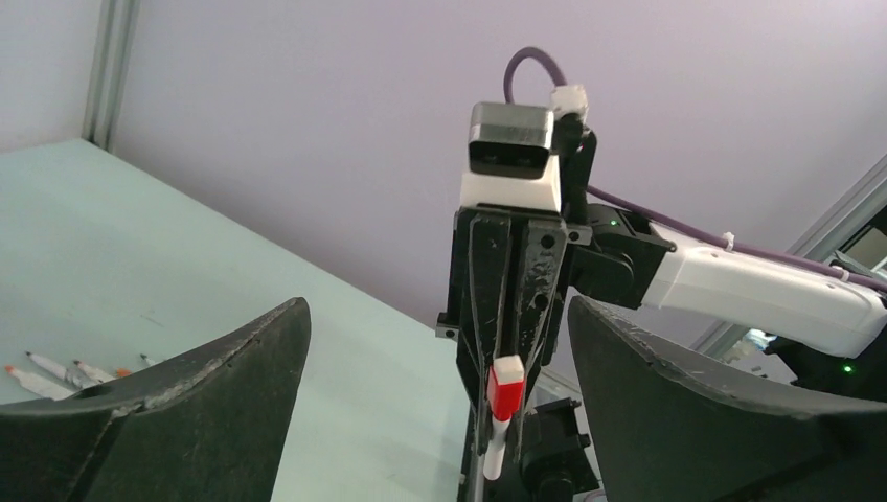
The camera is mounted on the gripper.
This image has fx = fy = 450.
Question: From this vantage point, how far off is the white pen at column 44, row 387? Tell me briefly.
Answer: 14.8 inches.

Question: Must the end effector translate rightward to align with the white pen at column 44, row 387? Write 1 for yes and 0 for no.
Answer: 0

